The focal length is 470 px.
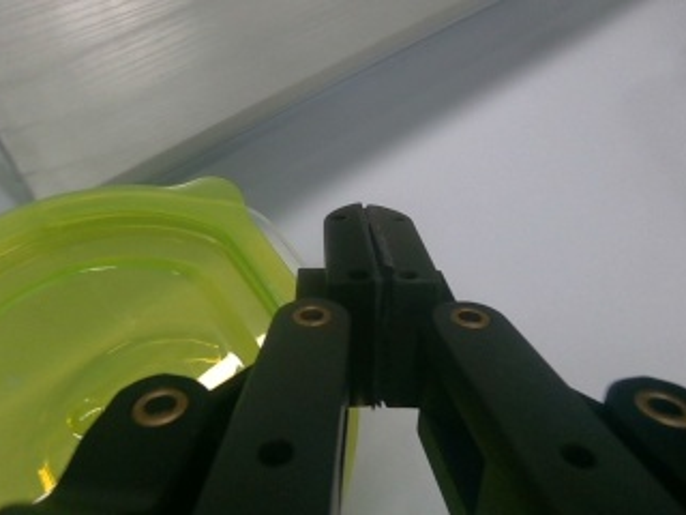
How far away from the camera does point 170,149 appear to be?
175mm

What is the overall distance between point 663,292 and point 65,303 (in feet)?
0.715

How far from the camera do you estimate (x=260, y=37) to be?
0.205 meters

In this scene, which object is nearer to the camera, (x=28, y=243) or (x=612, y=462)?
(x=612, y=462)

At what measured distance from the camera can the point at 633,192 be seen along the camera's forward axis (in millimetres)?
207

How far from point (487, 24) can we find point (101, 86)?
0.192m

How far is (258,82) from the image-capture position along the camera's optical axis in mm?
193

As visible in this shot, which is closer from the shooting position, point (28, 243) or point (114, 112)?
point (28, 243)

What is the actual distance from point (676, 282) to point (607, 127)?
0.080 m

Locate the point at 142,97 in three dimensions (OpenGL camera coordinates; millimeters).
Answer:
(-80, 64, -184)

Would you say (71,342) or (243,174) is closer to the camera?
(71,342)

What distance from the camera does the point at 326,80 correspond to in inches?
8.12

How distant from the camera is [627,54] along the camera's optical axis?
247 millimetres

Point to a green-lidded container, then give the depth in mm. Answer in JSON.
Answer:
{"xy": [50, 346], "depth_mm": 136}

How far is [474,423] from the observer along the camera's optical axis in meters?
0.061

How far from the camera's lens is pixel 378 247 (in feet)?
0.333

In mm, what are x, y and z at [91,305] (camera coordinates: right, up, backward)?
(-80, -15, -145)

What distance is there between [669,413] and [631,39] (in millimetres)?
260
